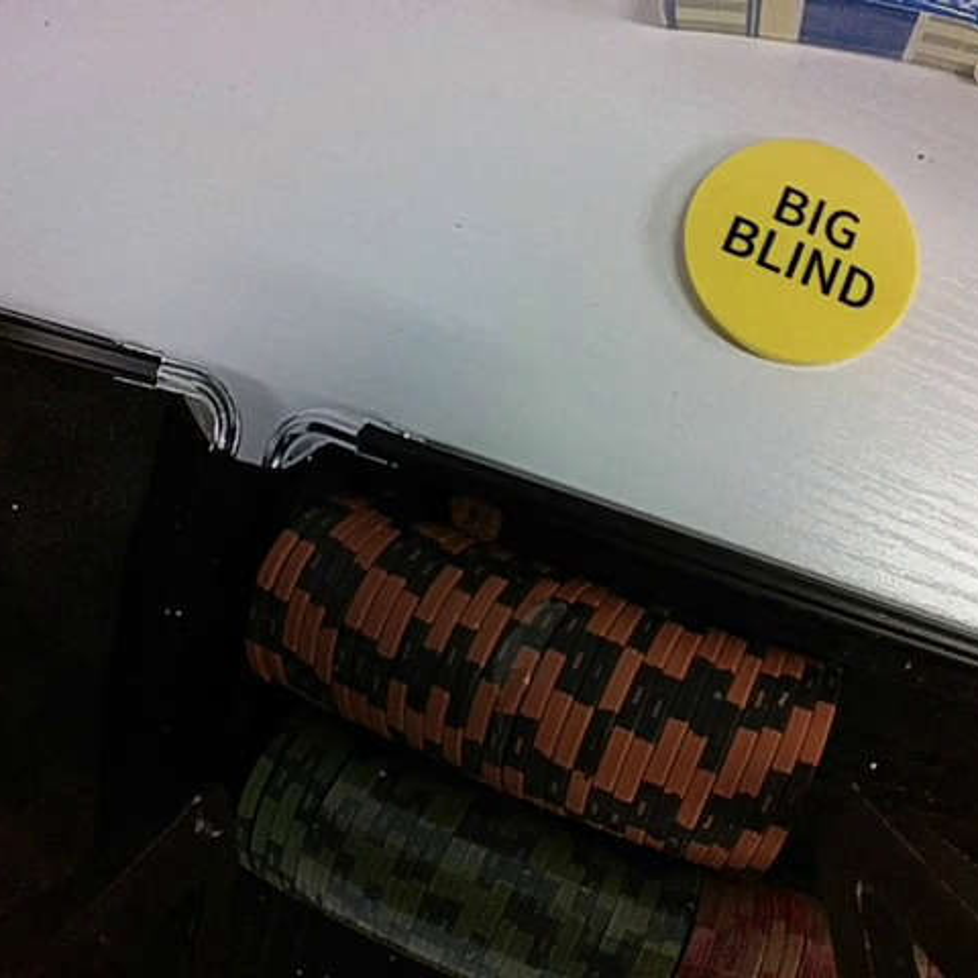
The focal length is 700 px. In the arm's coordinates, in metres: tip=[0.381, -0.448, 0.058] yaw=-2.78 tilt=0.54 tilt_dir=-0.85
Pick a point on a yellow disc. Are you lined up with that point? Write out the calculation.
Yellow disc: pixel (801, 239)
Going straight down, the gripper lands at: (538, 816)
Offset right in the picture: about 0.049 m
Offset up in the picture: about 0.103 m
Picture right, in the arm's axes = (cos(yaw), sin(yaw)) = (cos(-2.78), sin(-2.78)) = (-0.935, -0.354)
Picture up, in the arm's axes = (-sin(yaw), cos(yaw)) = (0.354, -0.935)
Move = offset right * picture right + offset up * picture up = 0.049 * (-0.935, -0.354) + 0.103 * (0.354, -0.935) = (-0.009, -0.114) m
Goal = tip + move = (0.381, -0.448) + (-0.009, -0.114) = (0.372, -0.562) m
Distance to move = sqrt((-0.009)^2 + (-0.114)^2) = 0.114 m
Lined up (within 0.02 m)? 0.114 >= 0.02, so no
